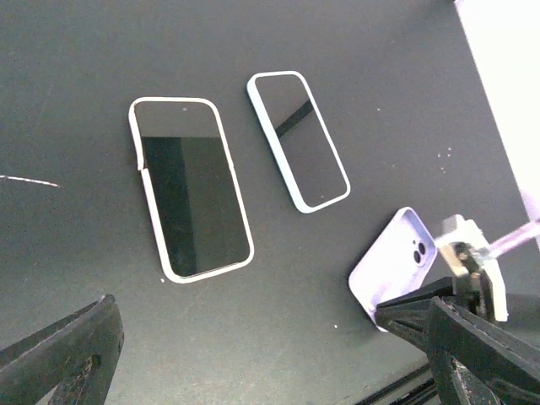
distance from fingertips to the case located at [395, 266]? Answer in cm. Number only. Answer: 33
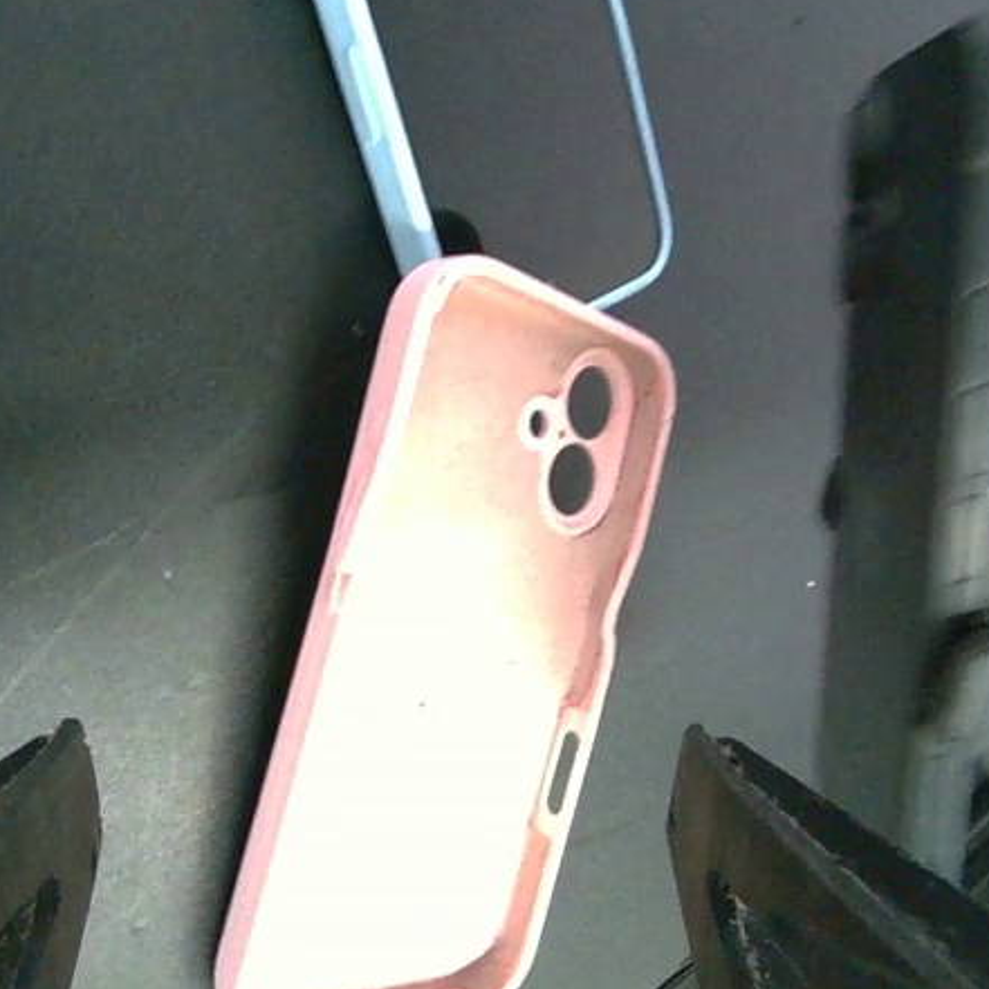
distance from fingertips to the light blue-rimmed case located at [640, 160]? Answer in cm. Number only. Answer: 18
